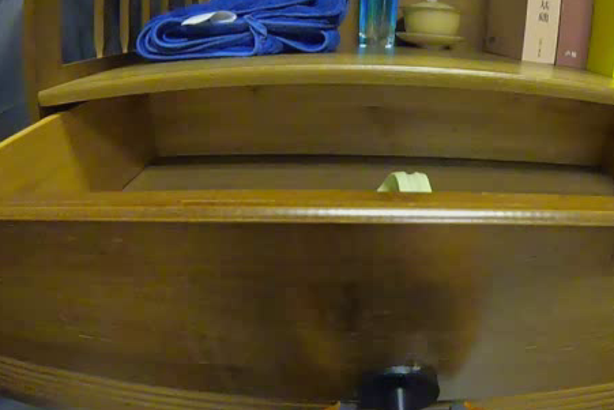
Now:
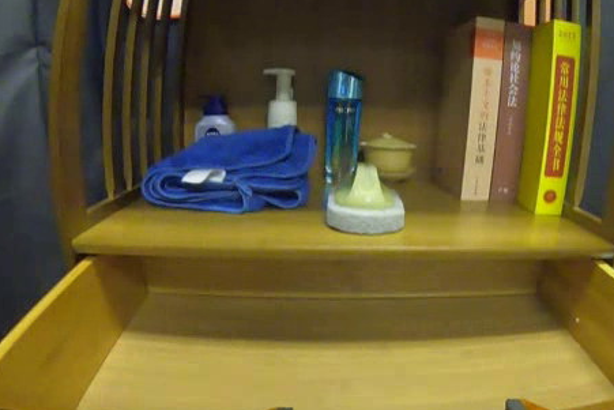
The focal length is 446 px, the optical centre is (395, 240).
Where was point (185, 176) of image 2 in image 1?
[187, 20]
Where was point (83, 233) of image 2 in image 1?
[57, 85]
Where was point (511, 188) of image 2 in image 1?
[580, 53]
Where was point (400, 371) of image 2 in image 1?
hidden
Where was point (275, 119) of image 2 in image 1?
out of view
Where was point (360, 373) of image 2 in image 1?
hidden
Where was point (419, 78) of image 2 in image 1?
out of view
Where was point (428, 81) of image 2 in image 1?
out of view
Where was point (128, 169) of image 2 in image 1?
[126, 30]
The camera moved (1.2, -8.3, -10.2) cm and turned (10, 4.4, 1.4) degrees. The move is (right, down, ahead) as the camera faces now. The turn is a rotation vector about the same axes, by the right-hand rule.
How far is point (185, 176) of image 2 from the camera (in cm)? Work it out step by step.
Match in image 1: (187, 20)
Lens distortion: too large to triangulate
Estimated depth ~ 44.1 cm
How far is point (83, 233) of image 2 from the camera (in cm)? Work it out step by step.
Match in image 1: (57, 85)
Lens distortion: too large to triangulate
Estimated depth ~ 36.3 cm
